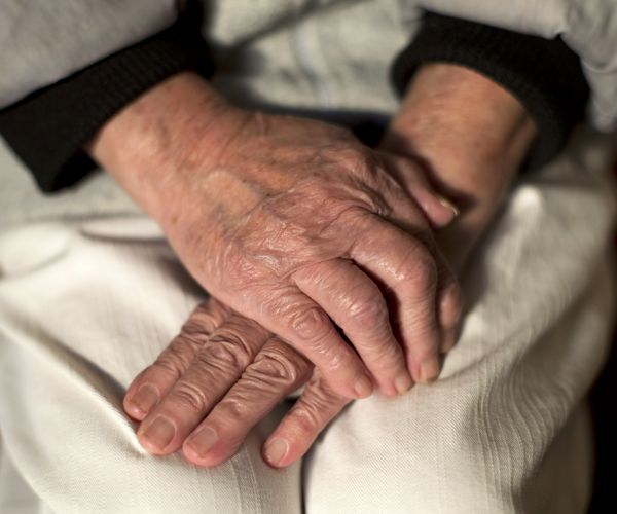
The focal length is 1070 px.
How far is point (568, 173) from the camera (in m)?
0.493
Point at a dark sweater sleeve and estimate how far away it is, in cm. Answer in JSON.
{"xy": [509, 69], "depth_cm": 43.5}
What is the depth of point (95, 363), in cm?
40.8
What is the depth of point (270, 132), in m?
0.421
